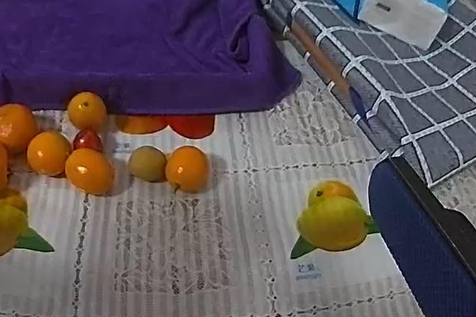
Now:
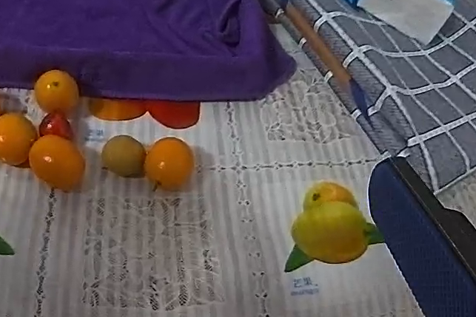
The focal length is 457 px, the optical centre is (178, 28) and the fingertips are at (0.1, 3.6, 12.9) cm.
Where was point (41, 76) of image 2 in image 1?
[72, 98]
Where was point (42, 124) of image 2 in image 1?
[76, 139]
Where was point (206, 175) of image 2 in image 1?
[221, 178]
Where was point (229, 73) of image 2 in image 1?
[240, 88]
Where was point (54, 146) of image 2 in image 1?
[87, 158]
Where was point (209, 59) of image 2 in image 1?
[222, 76]
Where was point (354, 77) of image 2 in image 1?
[352, 85]
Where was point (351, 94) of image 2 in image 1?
[351, 101]
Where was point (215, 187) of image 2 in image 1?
[228, 188]
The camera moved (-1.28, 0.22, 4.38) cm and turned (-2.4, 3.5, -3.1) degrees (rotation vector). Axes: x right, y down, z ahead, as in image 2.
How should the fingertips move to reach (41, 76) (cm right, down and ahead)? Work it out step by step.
Match in image 1: (72, 98)
Lens distortion: small
Corrected for the turn = (72, 98) rotated by (2.4, -3.5, 3.1) degrees = (40, 73)
Disparity in y = 73 - 76 = -3 px, too small to triangulate
Estimated depth ~ 30.6 cm
Right of the camera ~ -9.5 cm
Down from the camera ~ 3.3 cm
Offset = (right, down, depth) - fingertips = (-9.5, 3.3, 30.6) - (0.1, 3.6, 12.9) = (-9.6, -0.3, 17.7) cm
Between the fingers? no
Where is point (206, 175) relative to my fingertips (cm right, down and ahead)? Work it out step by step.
Match in image 1: (221, 178)
Lens distortion: small
Corrected for the turn = (221, 178) rotated by (2.4, -3.5, 3.1) degrees = (185, 158)
Disparity in x = 185 - 206 = -21 px
Pixels from centre = 185 - 178 = 7 px
Depth = (focal length * move right - pixels from centre * move ahead) / disparity = (457 * (-1.28) - 7 * 4.38) / (-21) = (-584.96 - 30.66) / (-21) = -615.62 / (-21) = 29.3 cm
Right of the camera ~ 1.9 cm
Down from the camera ~ 9.8 cm
Offset = (right, down, depth) - fingertips = (1.9, 9.8, 29.3) - (0.1, 3.6, 12.9) = (1.8, 6.2, 16.4) cm
Between the fingers? no
